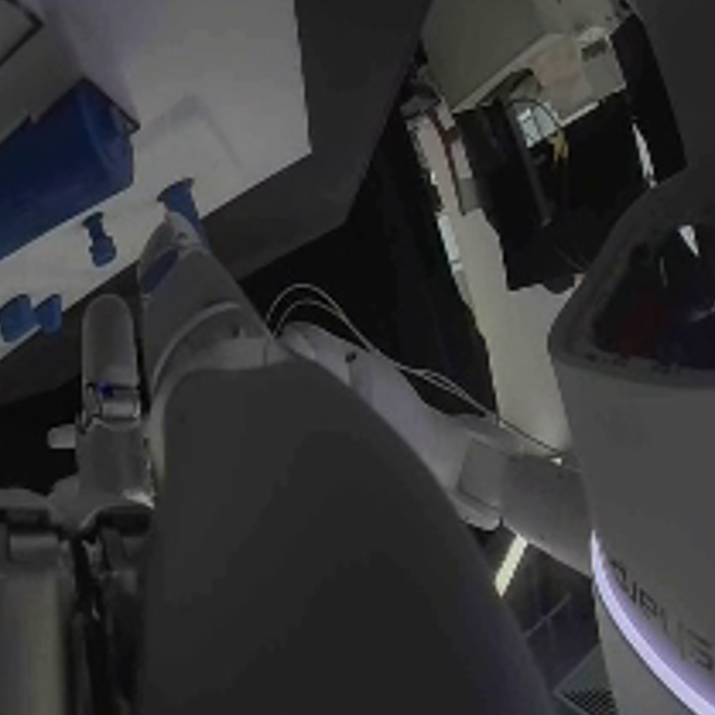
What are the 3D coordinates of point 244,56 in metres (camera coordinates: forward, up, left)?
(0.175, 0.101, 0.039)

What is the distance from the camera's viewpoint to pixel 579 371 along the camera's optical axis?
0.23 meters

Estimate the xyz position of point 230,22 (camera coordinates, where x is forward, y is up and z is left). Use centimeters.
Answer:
(15.0, 9.8, 3.8)

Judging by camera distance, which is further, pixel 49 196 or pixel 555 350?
pixel 555 350

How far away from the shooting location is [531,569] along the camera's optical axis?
3079mm

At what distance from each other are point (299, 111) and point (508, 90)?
119.6 centimetres

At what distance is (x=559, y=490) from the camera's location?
53.8 centimetres

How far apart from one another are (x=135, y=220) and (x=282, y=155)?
0.365 ft

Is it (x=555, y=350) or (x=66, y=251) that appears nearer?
(x=66, y=251)

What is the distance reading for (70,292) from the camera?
0.968 ft

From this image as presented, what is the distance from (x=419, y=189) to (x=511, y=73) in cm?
58.5

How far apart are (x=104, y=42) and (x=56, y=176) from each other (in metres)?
0.04

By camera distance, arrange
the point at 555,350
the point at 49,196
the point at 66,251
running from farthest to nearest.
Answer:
the point at 555,350 > the point at 66,251 > the point at 49,196

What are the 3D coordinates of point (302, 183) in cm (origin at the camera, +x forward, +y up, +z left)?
(40.6, 12.5, 4.3)

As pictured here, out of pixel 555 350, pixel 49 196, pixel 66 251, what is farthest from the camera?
pixel 555 350

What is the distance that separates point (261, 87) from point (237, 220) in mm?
206

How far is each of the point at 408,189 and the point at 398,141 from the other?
0.531ft

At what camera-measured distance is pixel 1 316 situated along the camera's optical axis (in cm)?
21.8

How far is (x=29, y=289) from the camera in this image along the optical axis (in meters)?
0.23

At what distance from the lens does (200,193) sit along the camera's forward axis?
0.917 feet

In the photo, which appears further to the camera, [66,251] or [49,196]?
[66,251]

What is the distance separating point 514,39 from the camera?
1076mm

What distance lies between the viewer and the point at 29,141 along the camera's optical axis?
0.327ft
